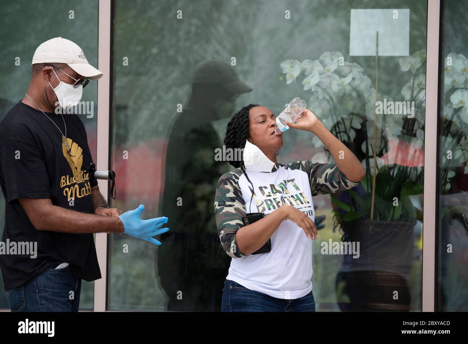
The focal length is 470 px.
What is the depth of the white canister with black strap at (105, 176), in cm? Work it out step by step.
Edge pixels: (90, 163), (114, 199)
Actual size ≈ 21.4 cm
Size in pixels = sqrt((114 - 90)^2 + (199 - 163)^2) = 43 px
Depth = focal length * actual size / size in pixels = 470 * 21.4 / 43 = 233.9 cm
